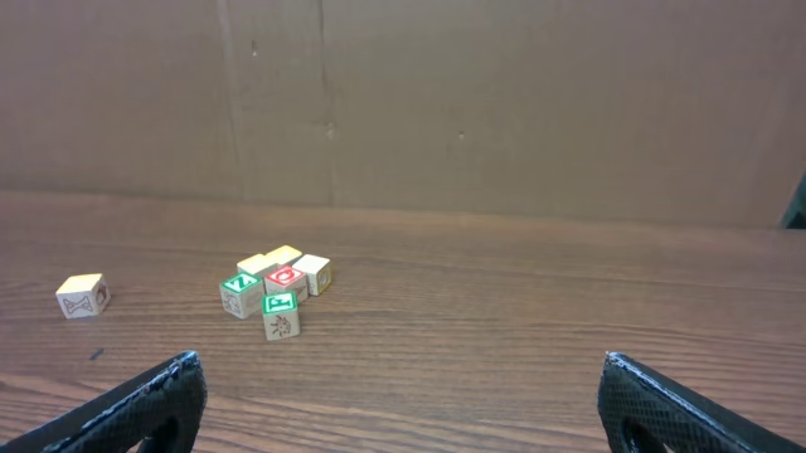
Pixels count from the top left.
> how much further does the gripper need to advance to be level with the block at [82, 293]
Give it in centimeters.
The block at [82, 293]: 25.2 centimeters.
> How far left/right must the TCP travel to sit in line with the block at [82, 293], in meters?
0.307 meters to the left to line up with the block at [82, 293].
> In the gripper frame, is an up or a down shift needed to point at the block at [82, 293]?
For pointing at the block at [82, 293], the required vertical shift in gripper coordinates is down.
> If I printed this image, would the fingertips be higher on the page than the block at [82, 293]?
No.
